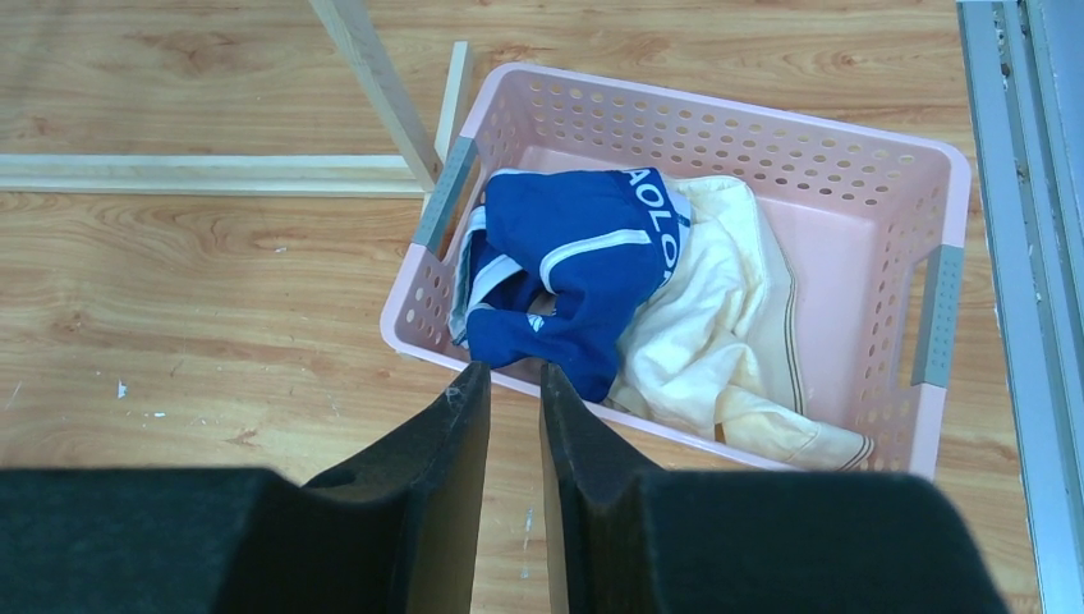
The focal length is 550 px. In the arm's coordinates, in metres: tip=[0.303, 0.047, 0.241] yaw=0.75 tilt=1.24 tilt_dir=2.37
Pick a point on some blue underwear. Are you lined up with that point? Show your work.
Blue underwear: at (575, 256)
Spot straight below the gripper: (573, 458)
Error right in the picture ≈ 0.010 m
Error up in the picture ≈ 0.096 m
Picture right, in the arm's axes = (cos(yaw), sin(yaw)) = (cos(0.75), sin(0.75)) = (0.732, 0.682)
Picture up, in the arm's axes = (-sin(yaw), cos(yaw)) = (-0.682, 0.732)
Move = error right · picture right + error up · picture up = 0.010 · (0.732, 0.682) + 0.096 · (-0.682, 0.732) = (-0.058, 0.077) m
Goal = tip + move = (0.303, 0.047) + (-0.058, 0.077) = (0.245, 0.124) m
Distance to move = √((-0.058)² + 0.077²) = 0.096 m
Lined up (within 0.02 m)? 0.096 ≥ 0.02, so no
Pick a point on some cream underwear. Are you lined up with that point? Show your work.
Cream underwear: at (716, 333)
Spot straight below the gripper: (573, 458)
Error right in the picture ≈ 0.091 m
Error up in the picture ≈ 0.068 m
Picture right, in the arm's axes = (cos(yaw), sin(yaw)) = (cos(0.75), sin(0.75)) = (0.732, 0.682)
Picture up, in the arm's axes = (-sin(yaw), cos(yaw)) = (-0.682, 0.732)
Move = error right · picture right + error up · picture up = 0.091 · (0.732, 0.682) + 0.068 · (-0.682, 0.732) = (0.020, 0.112) m
Goal = tip + move = (0.303, 0.047) + (0.020, 0.112) = (0.323, 0.159) m
Distance to move = √(0.020² + 0.112²) = 0.114 m
Lined up (within 0.02 m)? 0.114 ≥ 0.02, so no
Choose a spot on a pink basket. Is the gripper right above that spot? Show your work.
Pink basket: at (921, 165)
Spot straight below the gripper: (573, 458)
Error right in the picture ≈ 0.214 m
Error up in the picture ≈ 0.158 m
Picture right, in the arm's axes = (cos(yaw), sin(yaw)) = (cos(0.75), sin(0.75)) = (0.732, 0.682)
Picture up, in the arm's axes = (-sin(yaw), cos(yaw)) = (-0.682, 0.732)
Move = error right · picture right + error up · picture up = 0.214 · (0.732, 0.682) + 0.158 · (-0.682, 0.732) = (0.049, 0.262) m
Goal = tip + move = (0.303, 0.047) + (0.049, 0.262) = (0.352, 0.309) m
Distance to move = √(0.049² + 0.262²) = 0.267 m
Lined up (within 0.02 m)? 0.267 ≥ 0.02, so no
